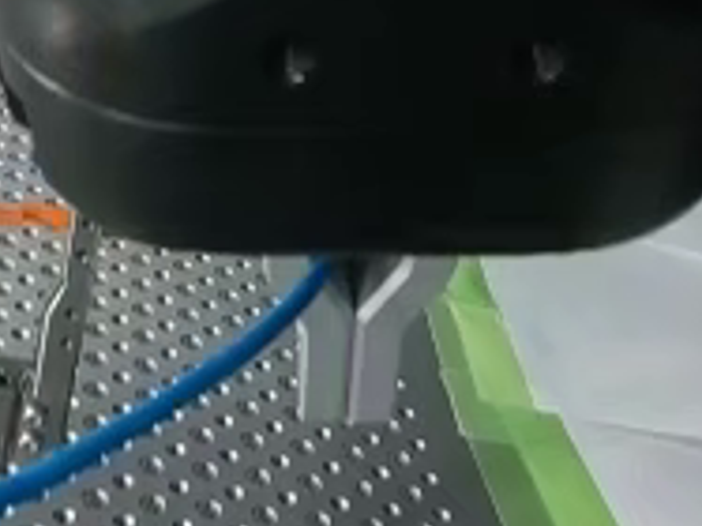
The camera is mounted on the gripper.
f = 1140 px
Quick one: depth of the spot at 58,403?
Estimated at 0.226 meters.
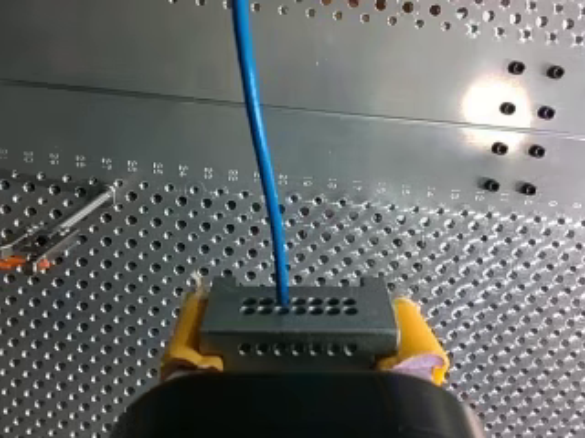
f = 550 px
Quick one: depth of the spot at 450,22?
Estimated at 0.410 meters.
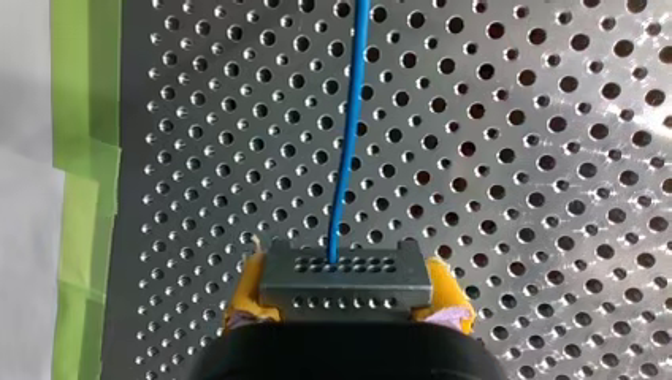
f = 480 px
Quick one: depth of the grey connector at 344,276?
Estimated at 0.113 meters.
